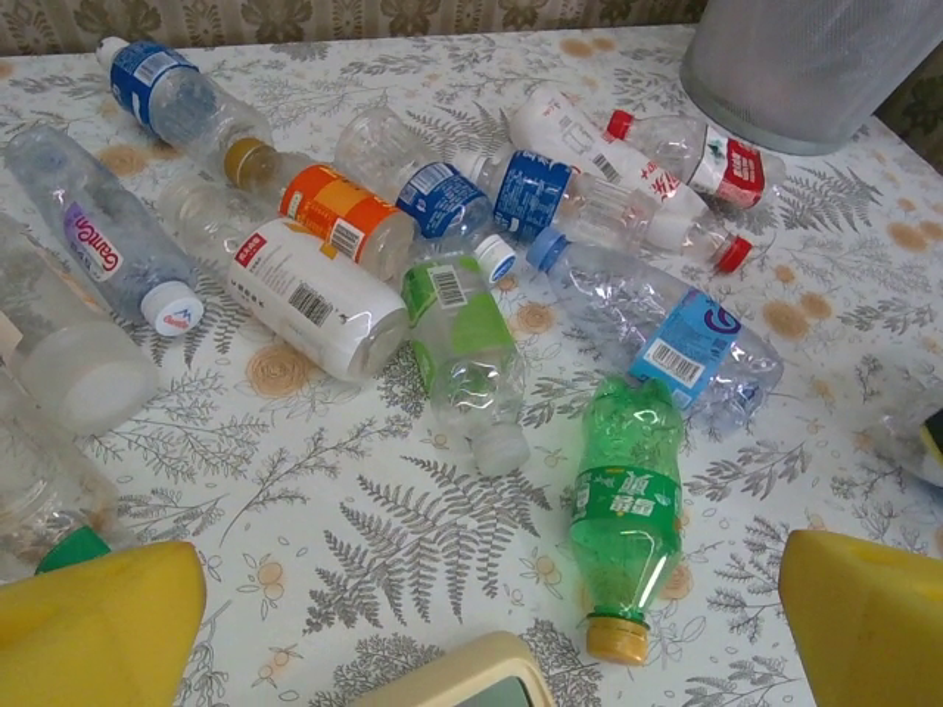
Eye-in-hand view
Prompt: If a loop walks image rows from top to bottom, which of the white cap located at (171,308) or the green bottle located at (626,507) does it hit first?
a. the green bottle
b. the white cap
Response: b.

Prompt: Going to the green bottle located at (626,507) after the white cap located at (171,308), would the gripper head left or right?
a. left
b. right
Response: b.

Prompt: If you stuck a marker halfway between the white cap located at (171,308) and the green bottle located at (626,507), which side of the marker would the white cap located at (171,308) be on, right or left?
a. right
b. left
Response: b.

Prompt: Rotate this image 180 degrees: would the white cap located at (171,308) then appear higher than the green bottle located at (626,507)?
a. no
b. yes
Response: a.

